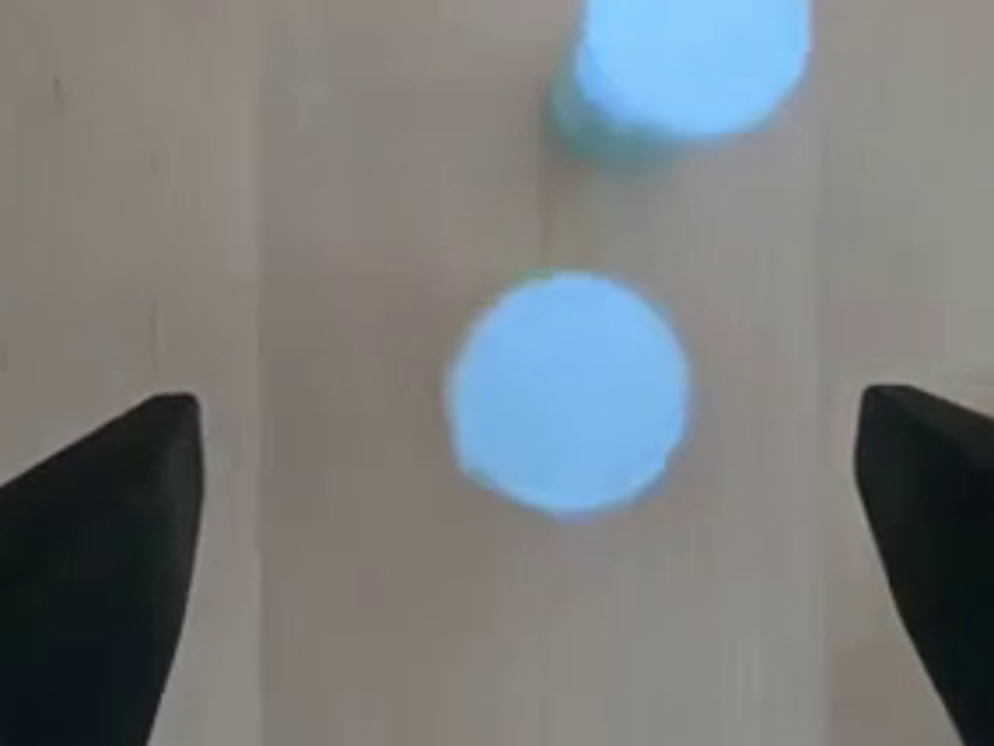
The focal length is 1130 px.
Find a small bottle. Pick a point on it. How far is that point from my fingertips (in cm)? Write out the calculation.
Where the fingertips would meet: pixel (545, 442), depth ≈ 10.9 cm
Small bottle: pixel (687, 64), depth ≈ 12.8 cm
Forward = object depth − fingertip depth = 12.8 − 10.9 = 1.9 cm
Right of the fingertips ≈ 1.8 cm
Down from the fingertips ≈ -4.0 cm
Distance = √(forward² + right² + down²) = √(1.9² + 1.8² + (-4.0)²) = 4.8 cm
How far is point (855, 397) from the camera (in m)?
0.19
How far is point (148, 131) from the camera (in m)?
0.19
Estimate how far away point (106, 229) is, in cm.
18.9
